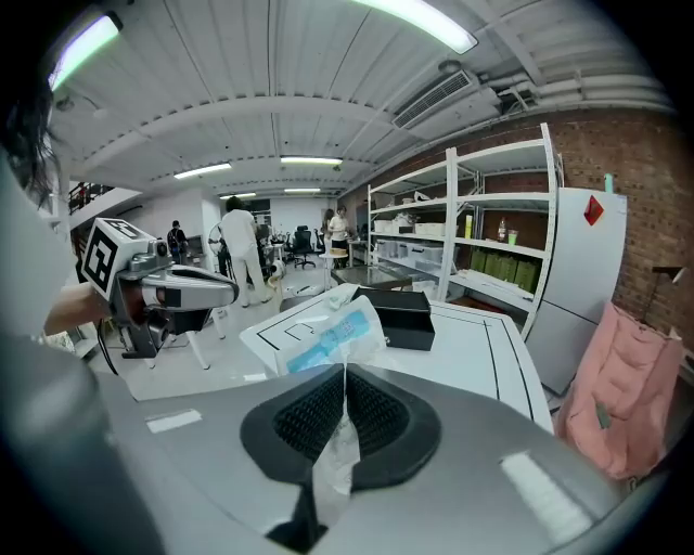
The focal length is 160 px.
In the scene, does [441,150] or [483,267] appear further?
[441,150]

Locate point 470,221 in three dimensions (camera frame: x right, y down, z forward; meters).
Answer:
(1.281, -0.620, 1.398)

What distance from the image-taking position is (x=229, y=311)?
2229 mm

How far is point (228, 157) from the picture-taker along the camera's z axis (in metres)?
2.62

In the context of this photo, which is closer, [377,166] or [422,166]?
[422,166]

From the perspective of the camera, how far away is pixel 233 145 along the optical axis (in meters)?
2.26

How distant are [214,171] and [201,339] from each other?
428.6cm

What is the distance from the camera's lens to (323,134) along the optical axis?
97.62 inches

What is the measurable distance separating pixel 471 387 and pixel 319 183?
644.4 cm

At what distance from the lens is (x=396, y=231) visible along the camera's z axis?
8.405 feet

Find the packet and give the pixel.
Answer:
(326, 336)

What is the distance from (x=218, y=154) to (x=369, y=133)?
3107 mm

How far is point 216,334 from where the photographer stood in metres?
1.66

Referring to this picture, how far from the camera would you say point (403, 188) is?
274.8 cm

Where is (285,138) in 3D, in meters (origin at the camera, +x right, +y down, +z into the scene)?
(-1.150, -2.743, 2.427)

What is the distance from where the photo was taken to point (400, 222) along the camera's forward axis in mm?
2463

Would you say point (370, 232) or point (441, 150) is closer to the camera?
point (441, 150)

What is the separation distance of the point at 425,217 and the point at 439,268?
122.1cm
